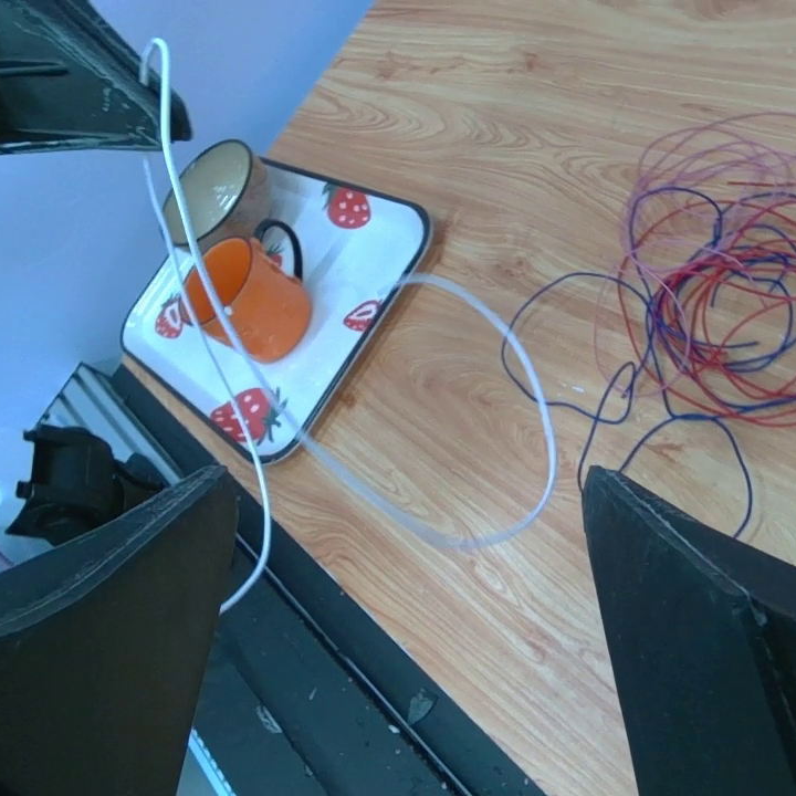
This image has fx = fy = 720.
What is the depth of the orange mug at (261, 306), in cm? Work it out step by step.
True size ≈ 11.6 cm
Edge pixels: (226, 237), (285, 354)
Size in the image = √((285 - 226)² + (354 - 237)²) = 131 px
Depth = focal length · true size / size in the image = 720 · 11.6 / 131 = 63.8 cm
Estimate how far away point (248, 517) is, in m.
0.613
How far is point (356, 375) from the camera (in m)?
0.605
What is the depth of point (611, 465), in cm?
45.1
